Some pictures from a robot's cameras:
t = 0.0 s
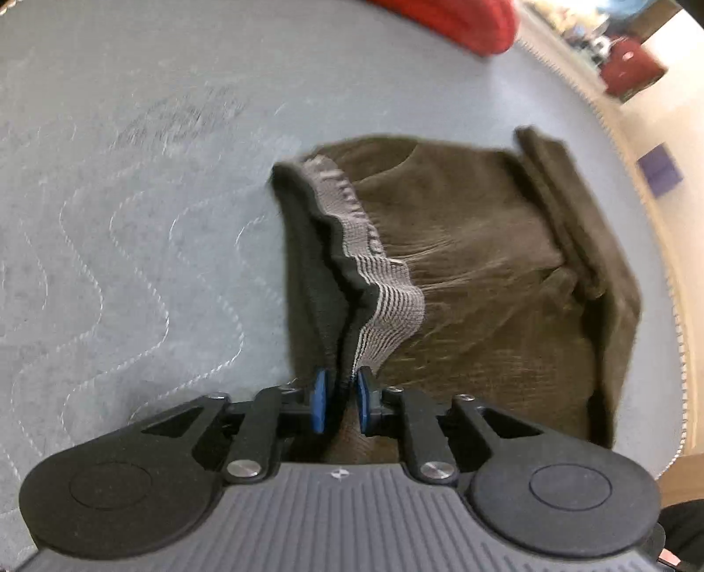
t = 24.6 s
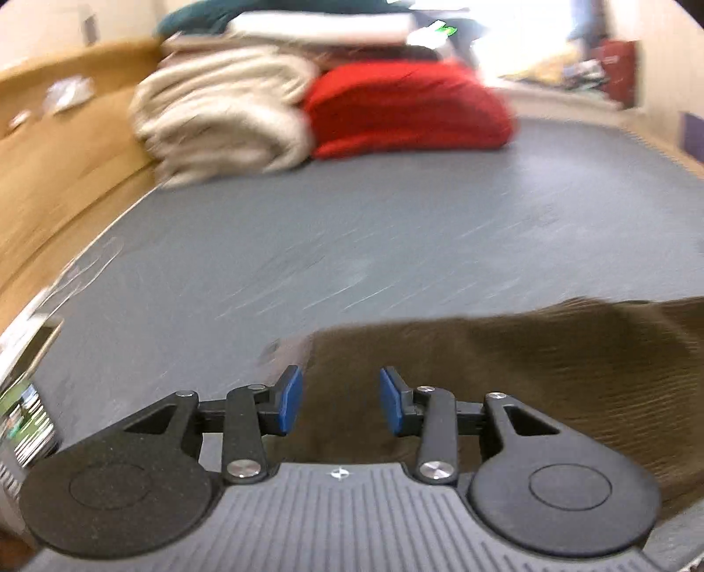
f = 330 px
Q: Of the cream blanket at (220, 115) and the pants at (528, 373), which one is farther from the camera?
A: The cream blanket
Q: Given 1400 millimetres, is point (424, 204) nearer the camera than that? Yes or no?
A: Yes
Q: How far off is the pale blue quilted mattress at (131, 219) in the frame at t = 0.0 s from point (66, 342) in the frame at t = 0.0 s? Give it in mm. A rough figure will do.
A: 112 millimetres
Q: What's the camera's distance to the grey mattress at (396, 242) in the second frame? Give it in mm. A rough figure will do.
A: 469 millimetres
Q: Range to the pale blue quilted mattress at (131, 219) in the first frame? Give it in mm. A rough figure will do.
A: 224 millimetres
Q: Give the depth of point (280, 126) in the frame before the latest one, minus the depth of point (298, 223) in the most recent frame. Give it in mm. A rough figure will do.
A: -262 millimetres
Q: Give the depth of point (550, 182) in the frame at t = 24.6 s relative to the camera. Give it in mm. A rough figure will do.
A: 589 millimetres
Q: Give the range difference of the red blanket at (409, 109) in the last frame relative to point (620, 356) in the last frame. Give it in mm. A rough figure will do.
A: 544 millimetres
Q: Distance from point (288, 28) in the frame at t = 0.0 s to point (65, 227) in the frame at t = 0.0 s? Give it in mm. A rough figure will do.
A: 433 millimetres
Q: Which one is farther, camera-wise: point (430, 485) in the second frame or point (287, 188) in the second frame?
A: Point (287, 188) in the second frame
